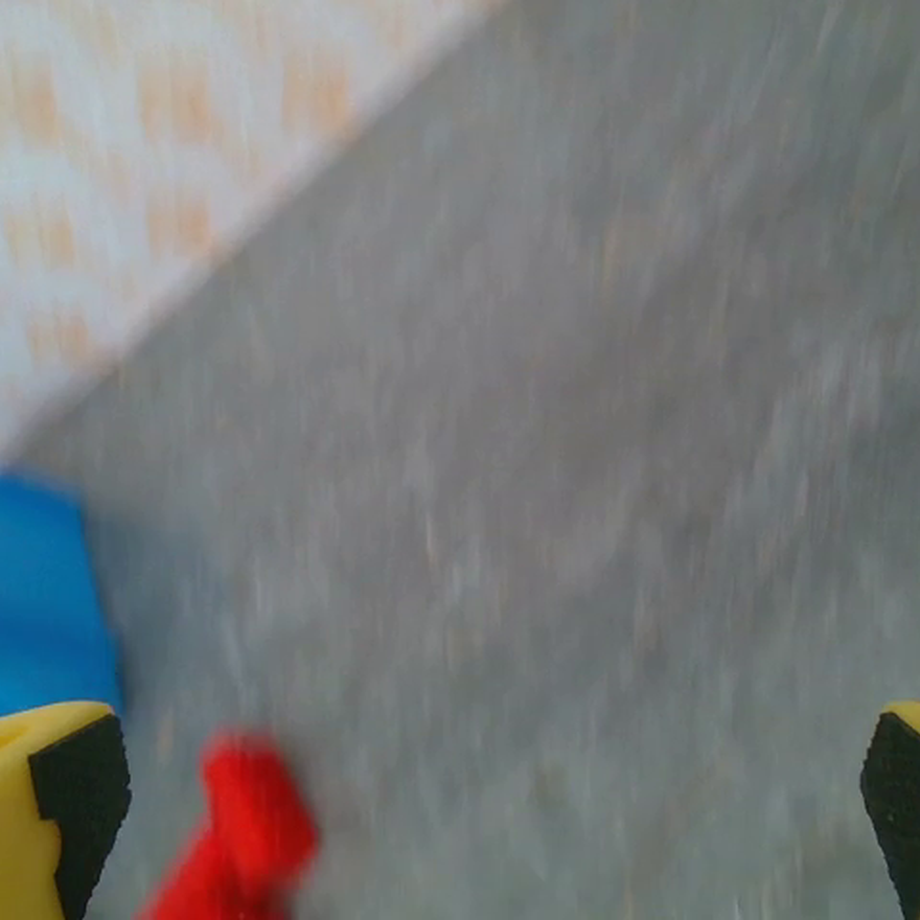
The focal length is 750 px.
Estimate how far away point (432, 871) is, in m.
0.30
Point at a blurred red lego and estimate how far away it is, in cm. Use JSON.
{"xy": [244, 825], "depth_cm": 32.0}
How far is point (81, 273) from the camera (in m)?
0.57
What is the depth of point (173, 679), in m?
0.42
